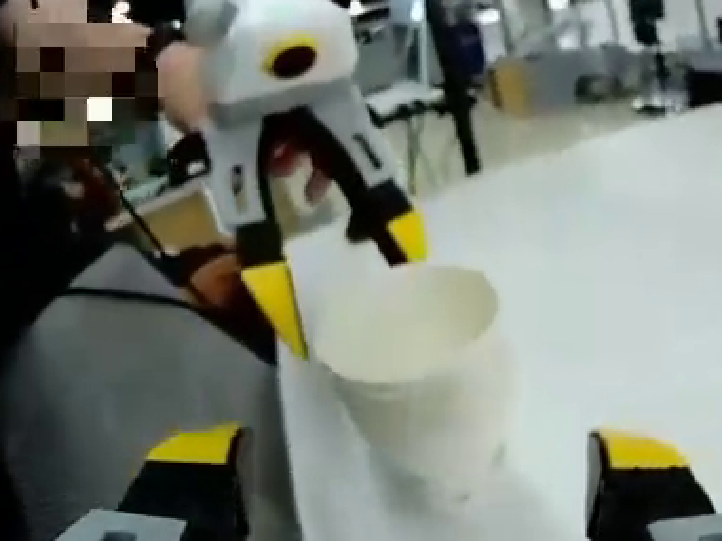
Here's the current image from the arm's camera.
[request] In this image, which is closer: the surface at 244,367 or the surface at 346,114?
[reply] Pretty sure it's the surface at 346,114.
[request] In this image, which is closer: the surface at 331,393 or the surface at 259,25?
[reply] Pretty sure it's the surface at 259,25.
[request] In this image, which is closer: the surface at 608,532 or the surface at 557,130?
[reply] Pretty sure it's the surface at 608,532.
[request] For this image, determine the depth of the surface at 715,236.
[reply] I'd estimate 283mm.
